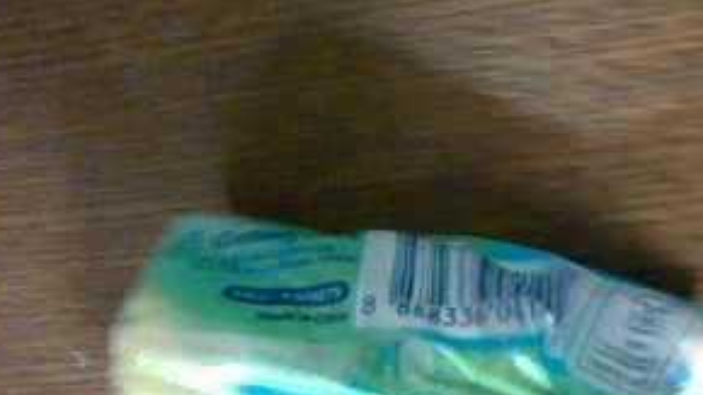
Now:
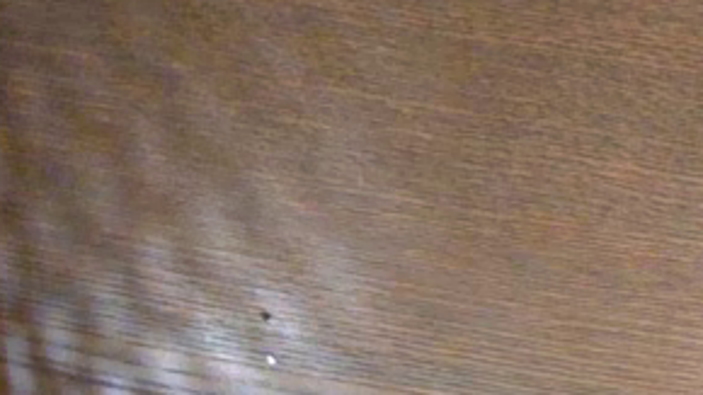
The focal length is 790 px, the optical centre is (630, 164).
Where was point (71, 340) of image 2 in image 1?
out of view
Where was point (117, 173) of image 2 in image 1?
out of view
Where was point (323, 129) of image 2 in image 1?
out of view
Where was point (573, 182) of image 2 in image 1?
hidden
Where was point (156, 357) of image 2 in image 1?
out of view
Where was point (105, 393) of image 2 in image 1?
out of view
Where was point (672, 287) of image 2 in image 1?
out of view
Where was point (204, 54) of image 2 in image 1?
out of view
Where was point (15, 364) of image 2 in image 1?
out of view
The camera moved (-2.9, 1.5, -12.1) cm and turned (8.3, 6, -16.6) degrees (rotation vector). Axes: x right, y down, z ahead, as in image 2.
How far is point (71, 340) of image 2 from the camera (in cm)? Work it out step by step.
Same point in image 1: out of view, so can't triangulate
Estimated depth ≈ 27.0 cm
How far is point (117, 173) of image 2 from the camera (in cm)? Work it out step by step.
Same point in image 1: out of view, so can't triangulate
Estimated depth ≈ 24.7 cm
